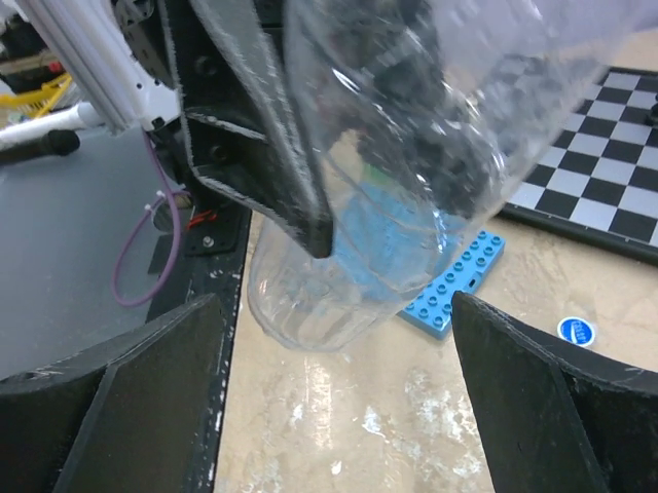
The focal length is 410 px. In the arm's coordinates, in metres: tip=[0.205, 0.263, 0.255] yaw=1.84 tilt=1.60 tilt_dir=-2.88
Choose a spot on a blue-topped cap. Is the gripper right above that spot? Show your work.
Blue-topped cap: at (577, 331)
Where the gripper would land: (333, 301)
Gap right in the image ~ 0.167 m
Gap up in the image ~ 0.092 m (measured parallel to the ground, though from here the point appears below the landing spot)
Image right, in the arm's axes = (cos(yaw), sin(yaw)) = (cos(1.84), sin(1.84)) = (-0.266, 0.964)
Image up, in the arm's axes = (-sin(yaw), cos(yaw)) = (-0.964, -0.266)
Move = gap right * image right + gap up * image up = 0.167 * (-0.266, 0.964) + 0.092 * (-0.964, -0.266) = (-0.133, 0.137) m
Goal = tip + move = (0.205, 0.263) + (-0.133, 0.137) = (0.072, 0.400) m
Distance to move = sqrt((-0.133)**2 + 0.137**2) = 0.191 m
Lined up (within 0.02 m)? 0.191 >= 0.02, so no
